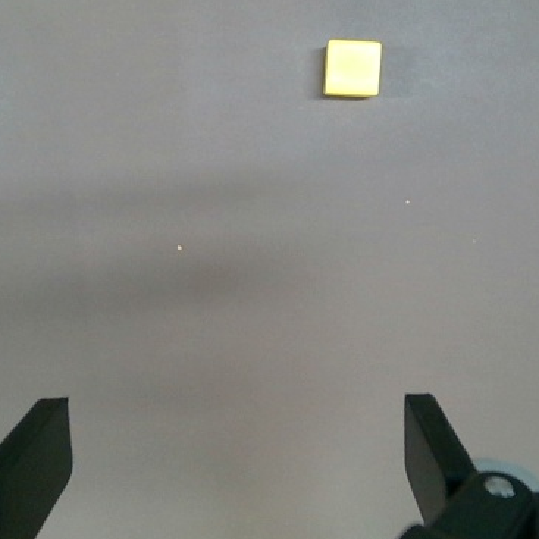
**Locate the cube with one point. Format: JSON**
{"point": [354, 69]}

